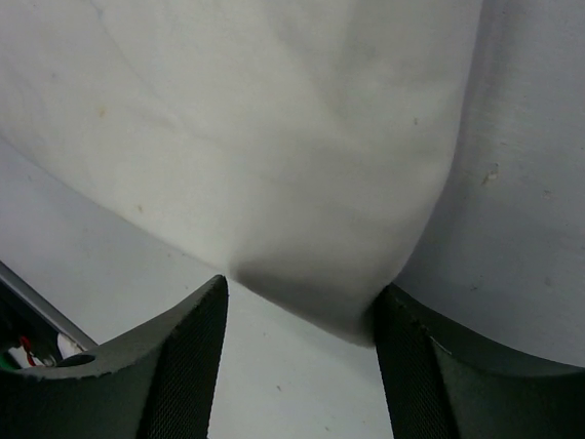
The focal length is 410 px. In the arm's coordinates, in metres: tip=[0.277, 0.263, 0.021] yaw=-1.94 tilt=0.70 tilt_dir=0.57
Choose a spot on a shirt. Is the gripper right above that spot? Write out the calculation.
Shirt: pixel (255, 127)
Where the gripper would land: (311, 264)
Error right in the image ≈ -0.025 m
Error up in the image ≈ 0.048 m
Image right, in the arm's axes = (cos(yaw), sin(yaw)) = (cos(-1.94), sin(-1.94)) = (-0.361, -0.933)
Image up, in the arm's axes = (-sin(yaw), cos(yaw)) = (0.933, -0.361)
Move = error right × image right + error up × image up = -0.025 × (-0.361, -0.933) + 0.048 × (0.933, -0.361) = (0.054, 0.006) m
Target = tip + move = (0.277, 0.263) + (0.054, 0.006) = (0.331, 0.269) m
Distance to move = √(0.054² + 0.006²) = 0.054 m
Lined up (within 0.02 m)? 0.054 ≥ 0.02, so no
